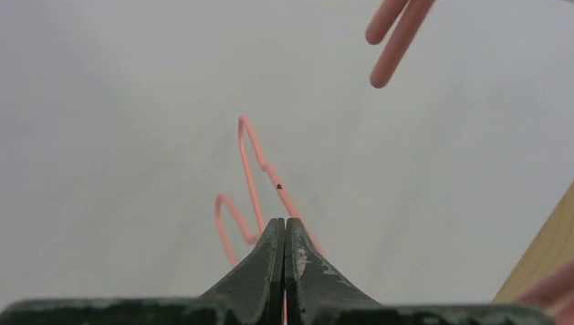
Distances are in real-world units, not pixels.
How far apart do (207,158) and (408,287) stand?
25.2 centimetres

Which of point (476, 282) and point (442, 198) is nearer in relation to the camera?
point (442, 198)

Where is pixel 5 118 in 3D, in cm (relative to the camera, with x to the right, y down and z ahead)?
(-20.5, -3.2, 28.8)

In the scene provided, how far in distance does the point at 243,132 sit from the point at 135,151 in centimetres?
8.5

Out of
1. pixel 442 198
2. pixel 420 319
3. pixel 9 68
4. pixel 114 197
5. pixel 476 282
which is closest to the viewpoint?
pixel 420 319

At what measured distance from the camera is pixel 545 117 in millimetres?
337

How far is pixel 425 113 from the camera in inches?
12.72

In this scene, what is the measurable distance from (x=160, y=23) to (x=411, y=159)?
225 millimetres

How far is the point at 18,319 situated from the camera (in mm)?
33

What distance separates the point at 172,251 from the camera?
357mm

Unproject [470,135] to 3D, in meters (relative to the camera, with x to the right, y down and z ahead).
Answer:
(0.157, -0.023, 0.337)

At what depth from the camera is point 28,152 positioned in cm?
30.1

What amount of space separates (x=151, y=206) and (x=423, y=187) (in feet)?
0.786

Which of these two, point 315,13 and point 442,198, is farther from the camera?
point 442,198

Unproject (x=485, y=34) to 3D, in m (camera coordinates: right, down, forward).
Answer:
(0.151, -0.098, 0.301)

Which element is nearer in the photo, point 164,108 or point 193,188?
point 164,108

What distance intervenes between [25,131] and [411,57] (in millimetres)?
295

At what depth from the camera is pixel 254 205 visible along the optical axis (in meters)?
0.343

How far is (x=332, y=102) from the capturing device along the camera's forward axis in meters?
0.310

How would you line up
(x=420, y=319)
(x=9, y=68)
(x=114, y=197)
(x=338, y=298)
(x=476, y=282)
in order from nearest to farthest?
(x=420, y=319), (x=338, y=298), (x=9, y=68), (x=114, y=197), (x=476, y=282)

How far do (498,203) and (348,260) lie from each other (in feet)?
0.506

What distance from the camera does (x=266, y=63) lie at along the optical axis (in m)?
0.291

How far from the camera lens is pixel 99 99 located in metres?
0.289
